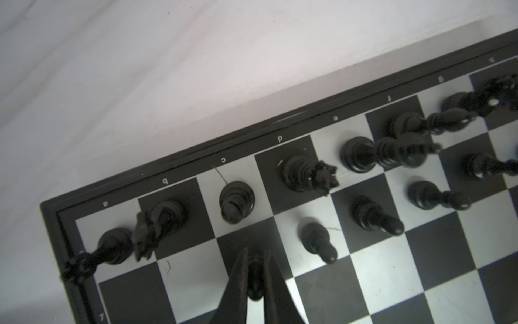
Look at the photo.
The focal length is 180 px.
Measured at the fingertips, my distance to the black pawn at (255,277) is 0.8 centimeters.
